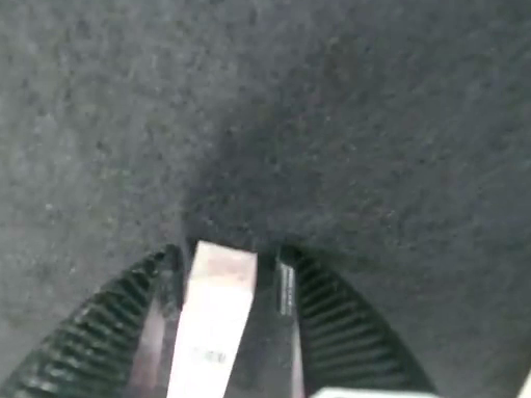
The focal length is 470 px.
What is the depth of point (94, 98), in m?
0.102
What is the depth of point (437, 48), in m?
0.086
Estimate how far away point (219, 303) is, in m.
0.117
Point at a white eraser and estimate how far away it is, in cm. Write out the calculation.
Position in the image: (222, 275)
Edge pixels: (179, 324), (240, 339)
Apparent span = √((240 - 179)² + (339 - 324)²) = 63 px
Physical span ≈ 1.6 cm
Depth = focal length · physical span / apparent span = 470 · 1.6 / 63 = 11.9 cm
